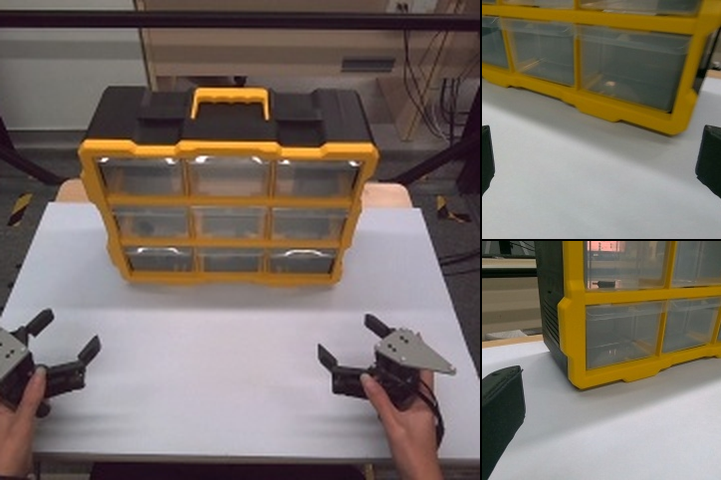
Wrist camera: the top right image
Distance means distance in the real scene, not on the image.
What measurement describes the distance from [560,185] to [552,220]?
32mm

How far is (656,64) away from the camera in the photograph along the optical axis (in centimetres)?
22.0

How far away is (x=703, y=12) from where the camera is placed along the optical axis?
6.88 inches

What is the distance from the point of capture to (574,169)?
0.657 feet

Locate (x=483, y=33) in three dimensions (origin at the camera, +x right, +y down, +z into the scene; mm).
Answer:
(-183, -134, 315)

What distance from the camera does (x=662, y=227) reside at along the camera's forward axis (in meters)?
0.161

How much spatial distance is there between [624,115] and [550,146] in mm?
90

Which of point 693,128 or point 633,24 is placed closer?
point 633,24

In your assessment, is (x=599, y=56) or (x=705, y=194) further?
(x=599, y=56)

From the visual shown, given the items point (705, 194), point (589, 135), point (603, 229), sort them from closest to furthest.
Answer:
point (603, 229) → point (705, 194) → point (589, 135)

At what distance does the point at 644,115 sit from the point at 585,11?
124 millimetres

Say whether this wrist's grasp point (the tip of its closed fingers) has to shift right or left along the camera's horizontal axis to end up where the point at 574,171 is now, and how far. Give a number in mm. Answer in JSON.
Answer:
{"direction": "left", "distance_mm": 20}

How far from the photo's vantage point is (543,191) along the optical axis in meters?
0.178

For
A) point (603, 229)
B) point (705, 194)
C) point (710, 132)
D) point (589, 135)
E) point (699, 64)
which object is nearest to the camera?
point (710, 132)

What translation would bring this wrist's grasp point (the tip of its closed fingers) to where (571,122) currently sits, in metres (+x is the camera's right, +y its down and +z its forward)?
(-0.033, -0.003, 0.151)

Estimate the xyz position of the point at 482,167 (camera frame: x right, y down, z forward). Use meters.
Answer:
(-0.047, 0.019, 0.080)

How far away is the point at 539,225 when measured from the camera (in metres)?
0.154

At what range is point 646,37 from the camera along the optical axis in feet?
0.663

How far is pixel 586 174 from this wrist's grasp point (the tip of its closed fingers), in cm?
9.5

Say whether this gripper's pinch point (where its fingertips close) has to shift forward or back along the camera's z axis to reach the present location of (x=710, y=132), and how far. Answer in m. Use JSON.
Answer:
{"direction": "back", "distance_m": 0.024}

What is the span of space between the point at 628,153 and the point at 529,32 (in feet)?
0.611

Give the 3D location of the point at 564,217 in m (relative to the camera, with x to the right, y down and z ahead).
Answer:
(-0.028, 0.074, 0.160)

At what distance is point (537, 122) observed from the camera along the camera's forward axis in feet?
0.853

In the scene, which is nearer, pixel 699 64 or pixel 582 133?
pixel 699 64

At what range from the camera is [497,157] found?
8.11 inches

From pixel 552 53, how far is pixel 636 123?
0.459 feet

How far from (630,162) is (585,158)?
4.3cm
